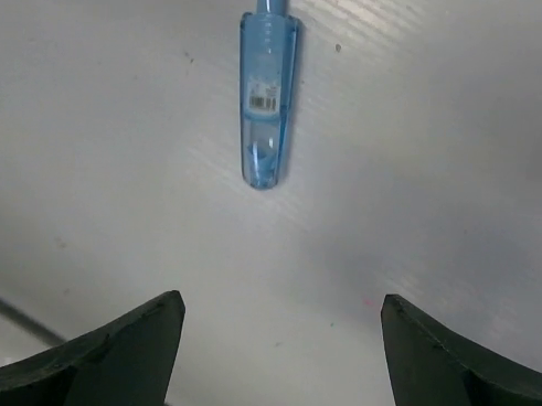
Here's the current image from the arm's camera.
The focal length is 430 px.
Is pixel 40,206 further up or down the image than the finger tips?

In the image, pixel 40,206 appears further up.

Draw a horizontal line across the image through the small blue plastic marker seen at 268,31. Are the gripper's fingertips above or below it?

The gripper's fingertips appear below the small blue plastic marker seen at 268,31 in the image.

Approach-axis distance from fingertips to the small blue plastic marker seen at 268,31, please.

Close to 11.9 cm.

